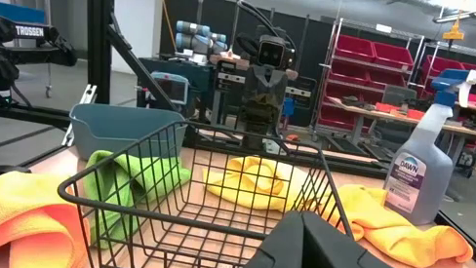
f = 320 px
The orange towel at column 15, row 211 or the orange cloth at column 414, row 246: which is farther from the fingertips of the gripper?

orange cloth

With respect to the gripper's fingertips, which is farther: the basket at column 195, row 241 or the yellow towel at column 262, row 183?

yellow towel

